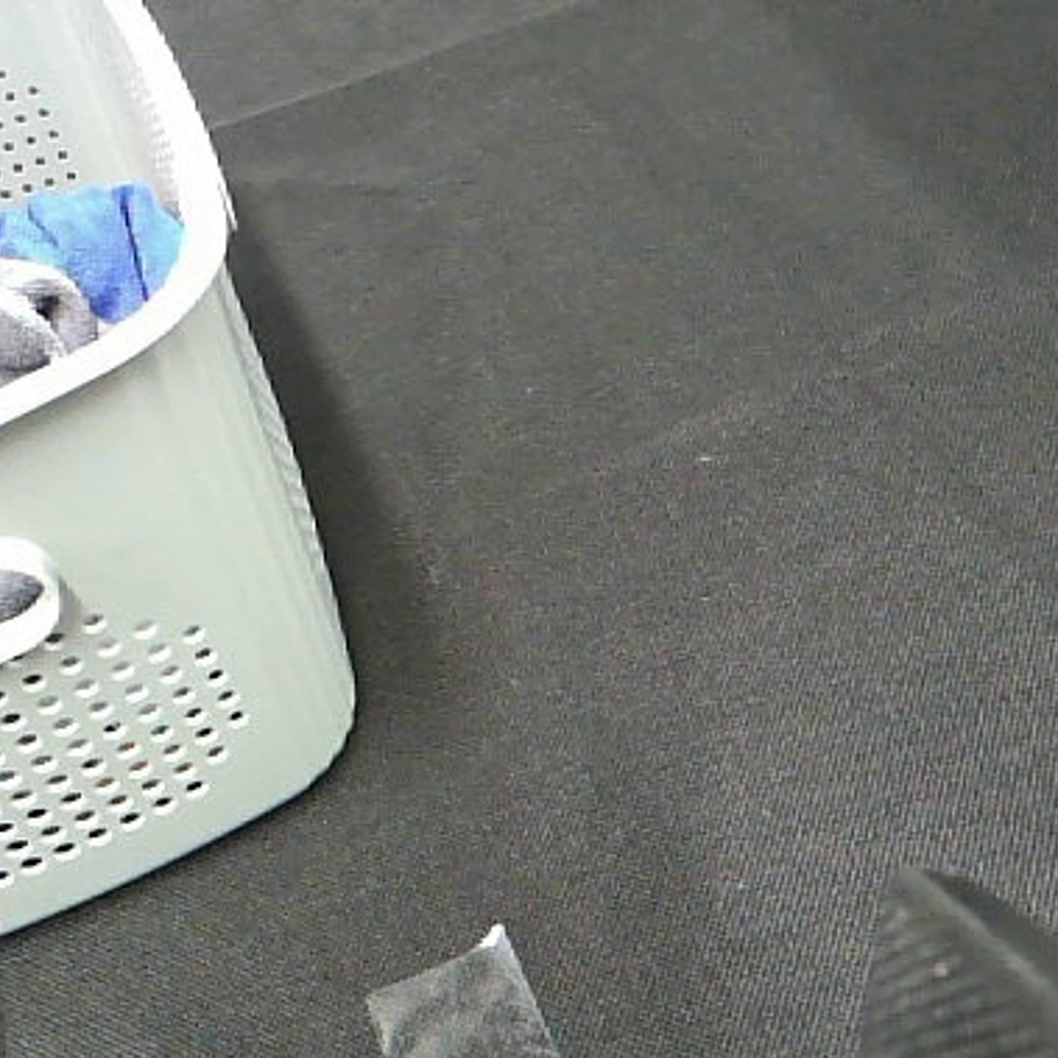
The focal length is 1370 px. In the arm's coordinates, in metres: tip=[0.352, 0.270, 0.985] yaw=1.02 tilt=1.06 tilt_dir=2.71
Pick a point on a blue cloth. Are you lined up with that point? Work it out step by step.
Blue cloth: at (113, 238)
Where the gripper would land if lowered vertically: below the picture
Offset right in the picture: about -0.153 m
Offset up in the picture: about 0.381 m
Picture right, in the arm's axes = (cos(yaw), sin(yaw)) = (cos(1.02), sin(1.02)) = (0.523, 0.852)
Picture up, in the arm's axes = (-sin(yaw), cos(yaw)) = (-0.852, 0.523)
Move = offset right * picture right + offset up * picture up = -0.153 * (0.523, 0.852) + 0.381 * (-0.852, 0.523) = (-0.405, 0.069) m
Target = tip + move = (0.352, 0.270) + (-0.405, 0.069) = (-0.053, 0.339) m
Distance to move = sqrt((-0.405)^2 + 0.069^2) = 0.411 m
Lined up (within 0.02 m)? 0.411 >= 0.02, so no
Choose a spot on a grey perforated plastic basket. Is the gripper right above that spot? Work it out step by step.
Grey perforated plastic basket: at (93, 738)
Where the gripper would land if lowered vertically: below the picture
Offset right in the picture: about -0.126 m
Offset up in the picture: about 0.157 m
Picture right, in the arm's axes = (cos(yaw), sin(yaw)) = (cos(1.02), sin(1.02)) = (0.523, 0.852)
Picture up, in the arm's axes = (-sin(yaw), cos(yaw)) = (-0.852, 0.523)
Move = offset right * picture right + offset up * picture up = -0.126 * (0.523, 0.852) + 0.157 * (-0.852, 0.523) = (-0.200, -0.025) m
Target = tip + move = (0.352, 0.270) + (-0.200, -0.025) = (0.152, 0.245) m
Distance to move = sqrt((-0.200)^2 + (-0.025)^2) = 0.202 m
Lined up (within 0.02 m)? 0.202 >= 0.02, so no
